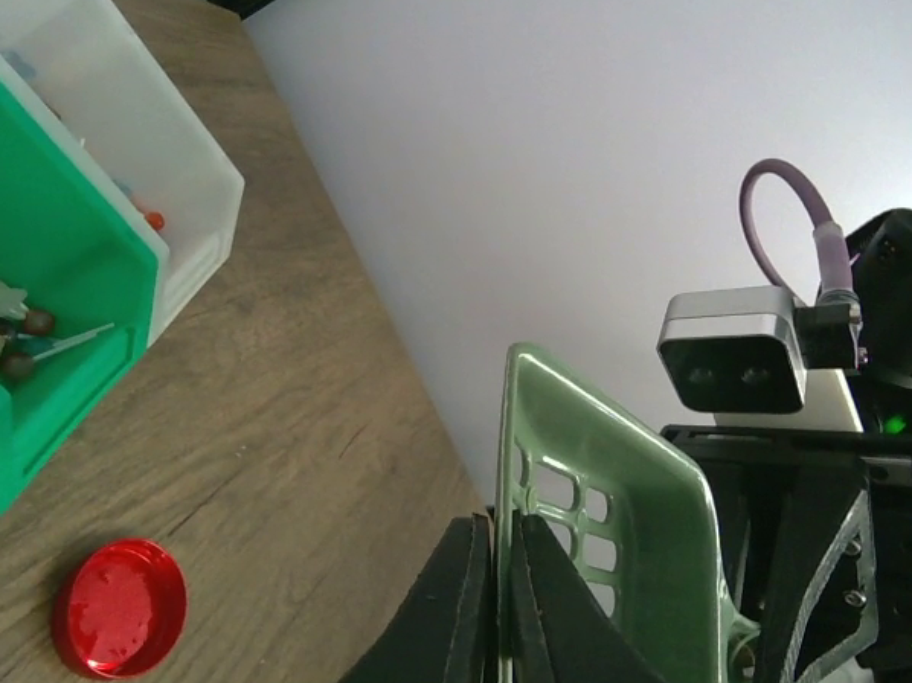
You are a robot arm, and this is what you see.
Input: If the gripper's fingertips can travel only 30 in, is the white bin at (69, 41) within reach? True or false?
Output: True.
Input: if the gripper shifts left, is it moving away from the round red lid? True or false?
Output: False.
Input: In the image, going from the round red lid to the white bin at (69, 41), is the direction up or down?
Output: Up.
